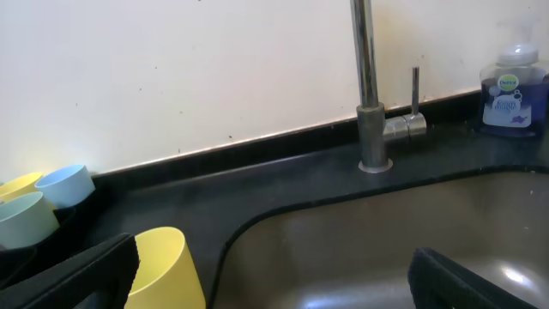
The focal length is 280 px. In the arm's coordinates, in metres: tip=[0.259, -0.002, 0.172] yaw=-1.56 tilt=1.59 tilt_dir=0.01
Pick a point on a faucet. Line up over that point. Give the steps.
Faucet: at (369, 86)
Where the gripper would land: below the image
Error right in the image ≈ 0.117 m
Error up in the image ≈ 0.324 m
Image right, in the arm's axes = (cos(yaw), sin(yaw)) = (cos(-1.56), sin(-1.56)) = (0.011, -1.000)
Image up, in the arm's axes = (-sin(yaw), cos(yaw)) = (1.000, 0.011)
Move = error right × image right + error up × image up = 0.117 × (0.011, -1.000) + 0.324 × (1.000, 0.011) = (0.325, -0.113) m
New position = tip + move = (0.259, -0.002) + (0.325, -0.113) = (0.584, -0.115) m
Distance to move = √(0.325² + (-0.113)²) = 0.344 m
Already lined up (within 0.02 m)? 0.344 ≥ 0.02, so no
